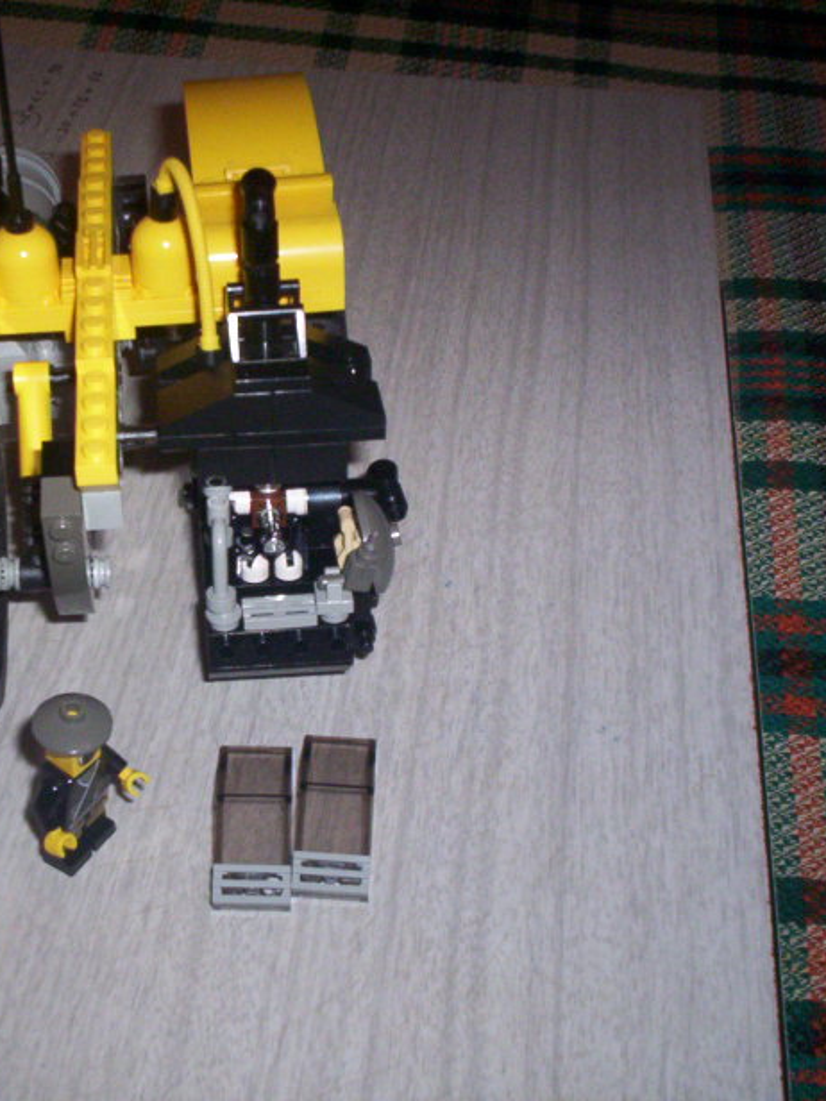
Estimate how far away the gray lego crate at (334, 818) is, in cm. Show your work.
Edges: (337, 736), (330, 899)
Real size: about 3.5 cm
Size in the image = sqrt((337 - 330)^2 + (899 - 736)^2) = 163 px
Focal length: about 1600 px
Depth = focal length * real size / size in the image = 1600 * 3.5 / 163 = 34.4 cm
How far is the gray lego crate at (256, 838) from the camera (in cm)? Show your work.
Edges: (251, 747), (251, 911)
Real size: about 3.5 cm
Size in the image = 911 - 747 = 164 px
Depth = focal length * real size / size in the image = 1600 * 3.5 / 164 = 34.1 cm
